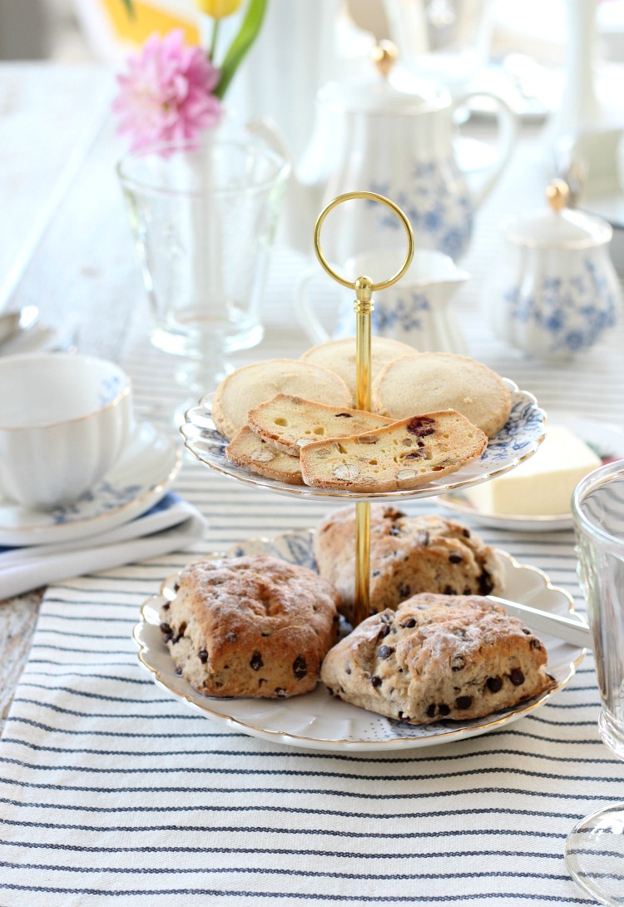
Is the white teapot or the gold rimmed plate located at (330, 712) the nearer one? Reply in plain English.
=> Checking the white teapot against the gold rimmed plate located at (330, 712), the one with less depth is the gold rimmed plate.
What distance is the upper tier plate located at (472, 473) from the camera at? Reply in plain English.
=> As far as I can tell, the upper tier plate located at (472, 473) is 645mm from the camera.
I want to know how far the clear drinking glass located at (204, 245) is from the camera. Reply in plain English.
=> The image puts the clear drinking glass located at (204, 245) at a depth of 1021mm.
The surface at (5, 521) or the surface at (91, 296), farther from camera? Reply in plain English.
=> Measured from the camera, the farther of the surface at (5, 521) and the surface at (91, 296) is the surface at (91, 296).
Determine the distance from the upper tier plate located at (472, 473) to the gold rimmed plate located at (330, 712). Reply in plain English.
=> The segment joining the upper tier plate located at (472, 473) and the gold rimmed plate located at (330, 712) has a length of 123mm.
